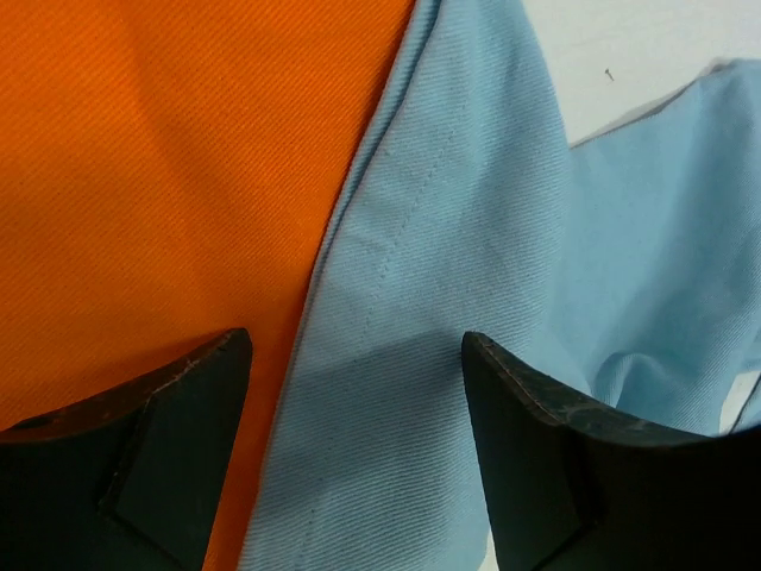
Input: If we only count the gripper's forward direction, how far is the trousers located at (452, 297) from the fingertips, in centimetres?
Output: ~1.5 centimetres
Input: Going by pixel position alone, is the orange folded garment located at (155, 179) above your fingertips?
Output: Yes
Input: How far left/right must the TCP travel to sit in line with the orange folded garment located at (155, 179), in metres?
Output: Left: 0.051 metres
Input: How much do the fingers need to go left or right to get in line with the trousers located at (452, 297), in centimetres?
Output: Right: 3.2 centimetres
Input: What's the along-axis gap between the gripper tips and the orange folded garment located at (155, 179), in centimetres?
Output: ~1.6 centimetres
